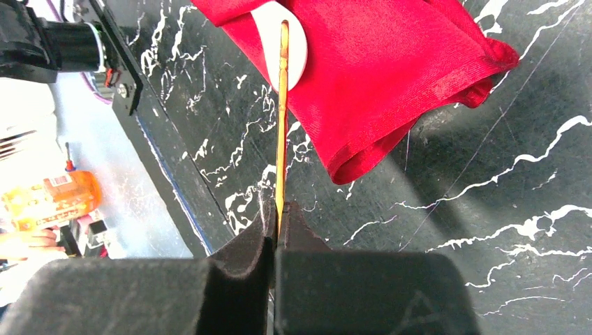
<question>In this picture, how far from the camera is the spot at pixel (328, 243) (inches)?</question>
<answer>10 in</answer>
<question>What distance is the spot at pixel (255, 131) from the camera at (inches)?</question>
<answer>10 in</answer>
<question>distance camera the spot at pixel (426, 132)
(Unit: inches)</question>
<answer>7 in</answer>
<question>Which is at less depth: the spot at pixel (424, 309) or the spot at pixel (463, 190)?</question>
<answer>the spot at pixel (424, 309)</answer>
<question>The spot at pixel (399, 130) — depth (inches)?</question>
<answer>7 in</answer>
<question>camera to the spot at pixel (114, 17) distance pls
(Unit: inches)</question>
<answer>15 in</answer>
